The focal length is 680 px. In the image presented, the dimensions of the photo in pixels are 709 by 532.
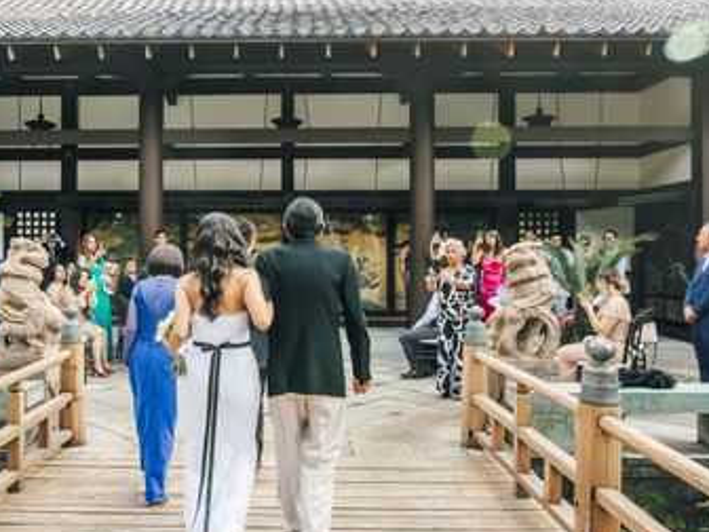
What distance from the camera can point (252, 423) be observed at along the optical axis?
3292 mm

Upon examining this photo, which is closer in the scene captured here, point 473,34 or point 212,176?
point 473,34

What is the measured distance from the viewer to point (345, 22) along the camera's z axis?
9357mm

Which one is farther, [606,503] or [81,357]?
[81,357]

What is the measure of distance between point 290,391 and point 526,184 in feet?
33.4

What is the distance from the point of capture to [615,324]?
6.52 m

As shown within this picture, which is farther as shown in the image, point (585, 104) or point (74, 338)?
point (585, 104)

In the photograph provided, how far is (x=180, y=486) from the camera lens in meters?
4.69

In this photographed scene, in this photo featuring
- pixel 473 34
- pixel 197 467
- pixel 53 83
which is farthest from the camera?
pixel 53 83

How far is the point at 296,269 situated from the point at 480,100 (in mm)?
9506

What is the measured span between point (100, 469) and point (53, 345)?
1625 millimetres

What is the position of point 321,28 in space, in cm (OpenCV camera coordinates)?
(-46, -315, 896)

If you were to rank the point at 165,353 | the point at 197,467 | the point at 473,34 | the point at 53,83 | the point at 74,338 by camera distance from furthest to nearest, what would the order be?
the point at 53,83
the point at 473,34
the point at 74,338
the point at 165,353
the point at 197,467

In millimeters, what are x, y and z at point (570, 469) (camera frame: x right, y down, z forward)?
(1150, 1099, 3845)

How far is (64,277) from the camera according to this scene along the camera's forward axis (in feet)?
27.1

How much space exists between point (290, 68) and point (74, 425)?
626 cm

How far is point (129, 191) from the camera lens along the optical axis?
1203cm

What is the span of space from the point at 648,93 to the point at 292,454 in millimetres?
10973

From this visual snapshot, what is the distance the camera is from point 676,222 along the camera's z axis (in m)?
12.0

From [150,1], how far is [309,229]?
31.6 ft

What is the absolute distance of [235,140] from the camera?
391 inches

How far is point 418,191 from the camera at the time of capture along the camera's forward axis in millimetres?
10079

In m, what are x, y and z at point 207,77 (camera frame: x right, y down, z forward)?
(-2.57, -3.29, 11.54)
